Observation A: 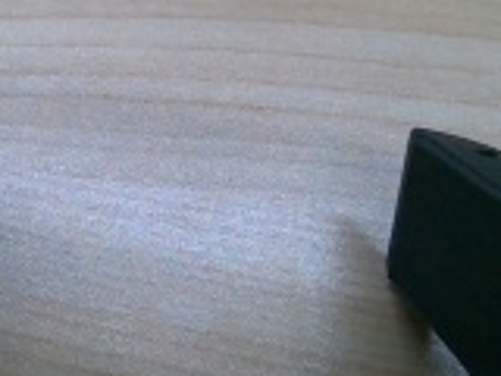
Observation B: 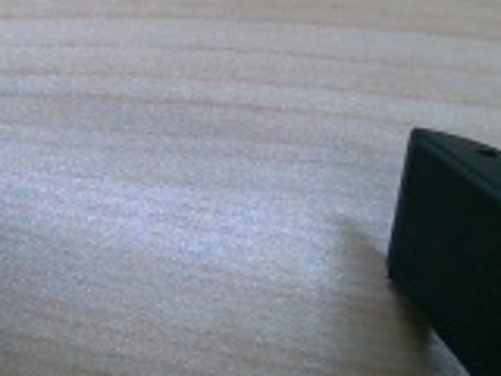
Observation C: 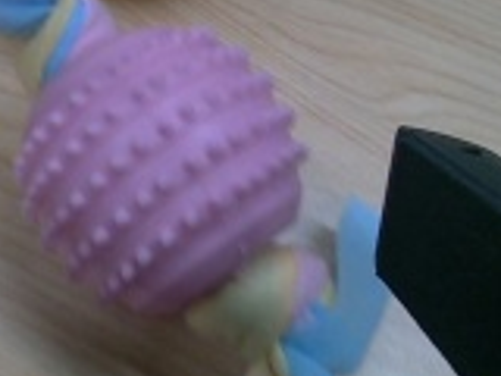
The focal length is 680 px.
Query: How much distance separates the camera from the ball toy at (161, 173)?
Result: 0.113 metres from the camera.
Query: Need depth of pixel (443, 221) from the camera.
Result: Roughly 0.093 metres from the viewpoint.
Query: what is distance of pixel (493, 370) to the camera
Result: Close to 0.085 metres.
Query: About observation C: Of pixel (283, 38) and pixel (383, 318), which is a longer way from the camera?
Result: The farther one is pixel (283, 38).
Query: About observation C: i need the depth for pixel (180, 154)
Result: The camera is 0.114 metres from pixel (180, 154).
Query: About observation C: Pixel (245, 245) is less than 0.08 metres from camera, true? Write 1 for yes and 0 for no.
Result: 0
